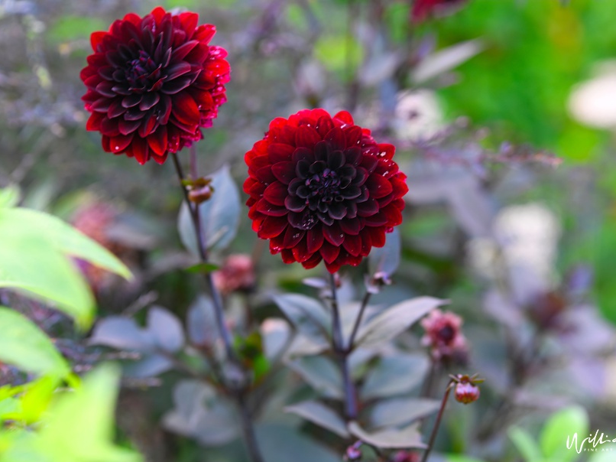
(1) What's the range from the camera to the green leaf at 395,320? [metres] Leave out the unit.
Solution: 0.561
